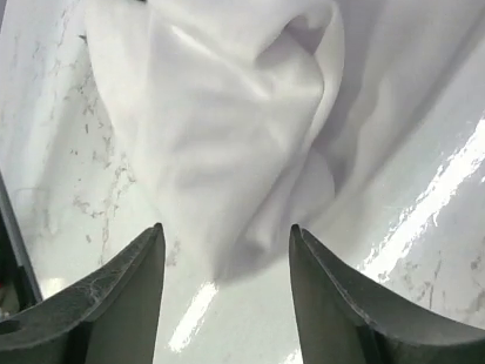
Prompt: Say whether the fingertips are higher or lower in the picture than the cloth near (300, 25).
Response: lower

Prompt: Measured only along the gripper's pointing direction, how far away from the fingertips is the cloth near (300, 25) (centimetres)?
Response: 7.0 cm

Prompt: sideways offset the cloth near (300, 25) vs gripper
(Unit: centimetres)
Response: 2.7 cm to the right

